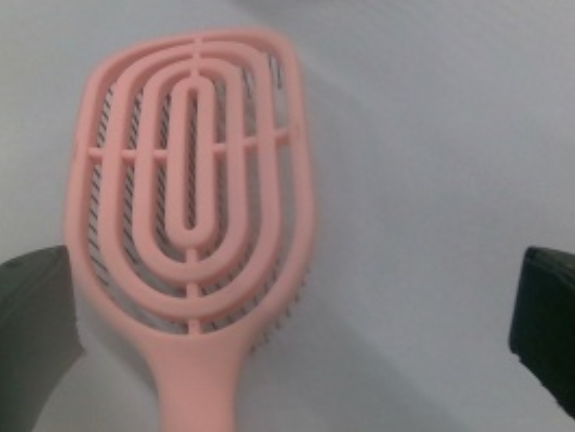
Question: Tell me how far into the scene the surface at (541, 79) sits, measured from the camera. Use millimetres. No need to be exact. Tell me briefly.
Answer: Close to 203 mm.

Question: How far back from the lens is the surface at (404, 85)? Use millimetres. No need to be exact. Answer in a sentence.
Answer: That's 200 mm.

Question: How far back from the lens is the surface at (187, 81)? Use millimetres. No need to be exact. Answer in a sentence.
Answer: The camera is 157 mm from the surface at (187, 81).

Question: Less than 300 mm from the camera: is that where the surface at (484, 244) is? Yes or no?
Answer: yes

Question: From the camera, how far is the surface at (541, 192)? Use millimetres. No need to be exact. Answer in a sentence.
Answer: I'd estimate 179 mm.

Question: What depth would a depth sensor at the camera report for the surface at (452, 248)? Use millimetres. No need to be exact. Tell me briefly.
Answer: Depth: 167 mm.

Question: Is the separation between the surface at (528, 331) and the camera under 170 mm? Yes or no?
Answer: yes

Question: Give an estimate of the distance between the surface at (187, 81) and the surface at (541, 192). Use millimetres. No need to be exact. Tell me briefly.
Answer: Approximately 132 mm.

